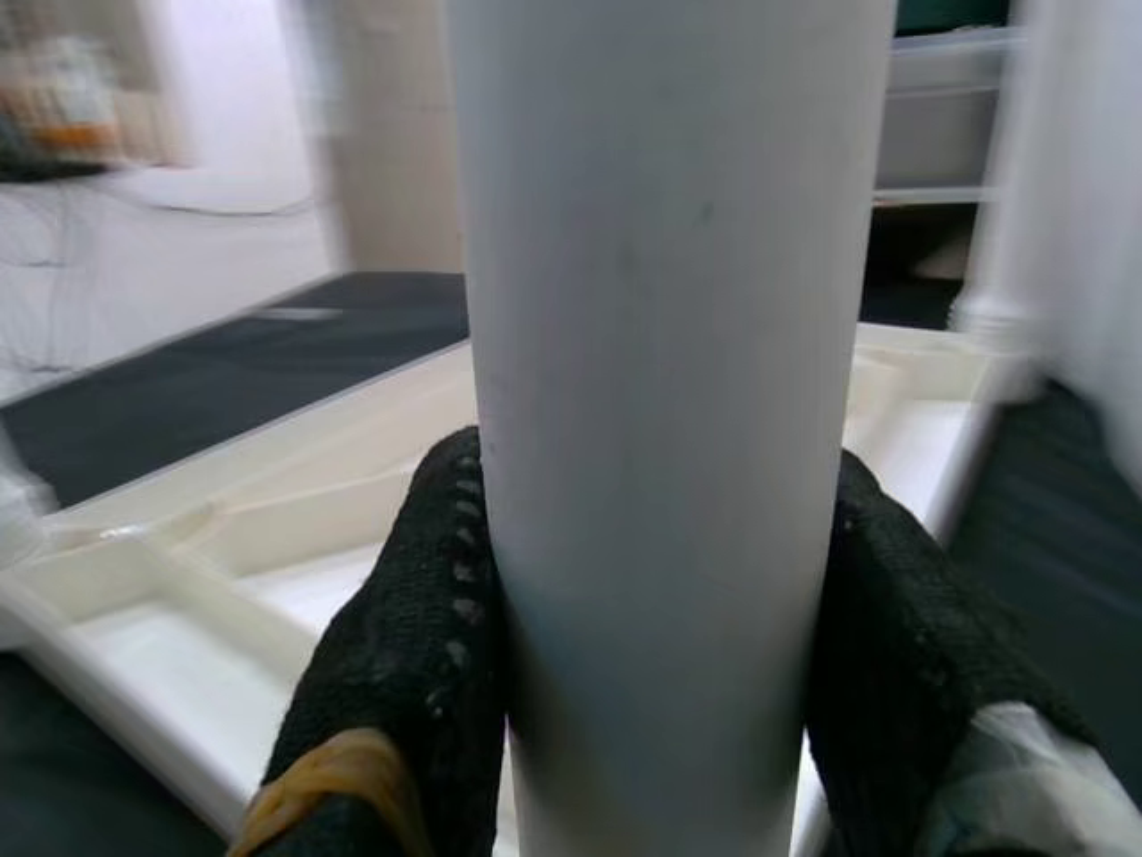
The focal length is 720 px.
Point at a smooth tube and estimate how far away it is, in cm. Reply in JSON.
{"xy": [668, 156], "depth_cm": 5.2}
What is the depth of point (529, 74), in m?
0.053
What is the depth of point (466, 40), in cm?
5.6
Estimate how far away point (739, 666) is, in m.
0.066
